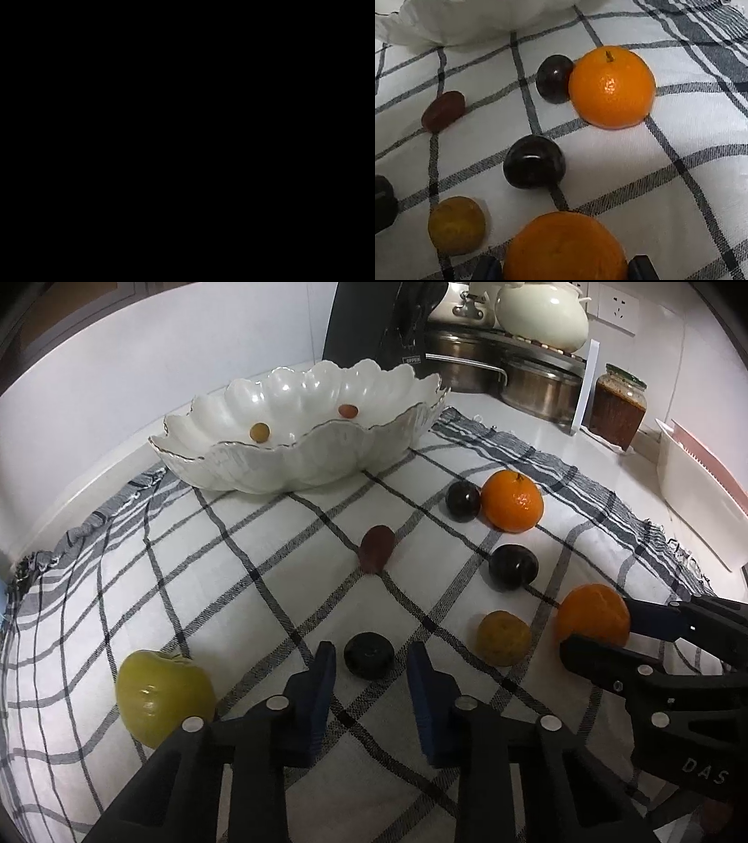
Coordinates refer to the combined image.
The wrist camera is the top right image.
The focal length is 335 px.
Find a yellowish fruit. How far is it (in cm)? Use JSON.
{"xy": [456, 225], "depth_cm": 13.6}
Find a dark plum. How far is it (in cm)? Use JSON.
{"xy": [554, 78], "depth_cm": 18.5}
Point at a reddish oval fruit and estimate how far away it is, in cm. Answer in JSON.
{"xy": [444, 111], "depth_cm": 19.2}
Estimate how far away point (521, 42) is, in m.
0.245
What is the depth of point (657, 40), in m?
0.226
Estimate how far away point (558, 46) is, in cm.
23.4
